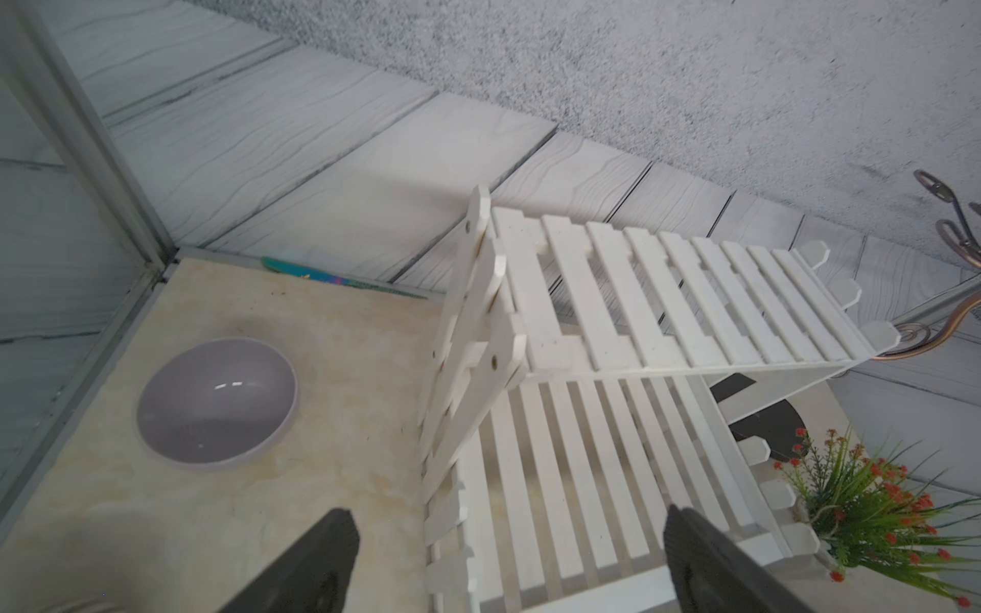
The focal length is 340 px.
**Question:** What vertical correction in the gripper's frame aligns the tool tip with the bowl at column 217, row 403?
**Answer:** down by 12.7 cm

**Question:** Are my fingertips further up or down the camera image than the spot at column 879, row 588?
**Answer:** up

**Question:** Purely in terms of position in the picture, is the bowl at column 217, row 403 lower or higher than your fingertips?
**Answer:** higher

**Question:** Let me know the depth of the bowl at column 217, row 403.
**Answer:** 33.3 cm

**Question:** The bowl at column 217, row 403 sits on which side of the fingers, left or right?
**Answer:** left

